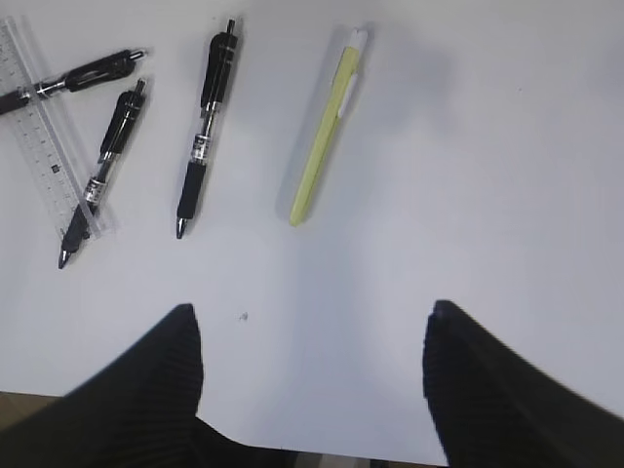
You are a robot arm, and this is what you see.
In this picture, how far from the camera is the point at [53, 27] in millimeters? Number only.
332

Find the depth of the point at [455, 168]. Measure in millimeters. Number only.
297

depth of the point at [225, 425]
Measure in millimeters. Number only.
351

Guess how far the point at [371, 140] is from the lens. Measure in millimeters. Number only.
304

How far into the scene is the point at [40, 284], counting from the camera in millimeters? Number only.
362

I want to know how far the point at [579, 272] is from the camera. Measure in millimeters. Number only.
293

